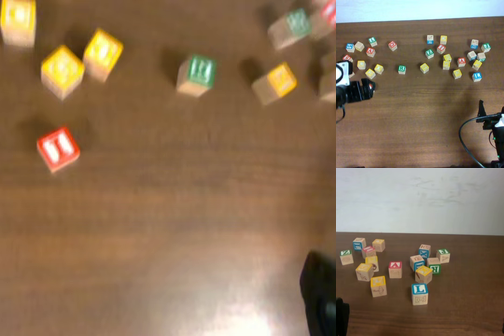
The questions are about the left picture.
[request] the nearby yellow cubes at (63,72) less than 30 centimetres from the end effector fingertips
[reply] yes
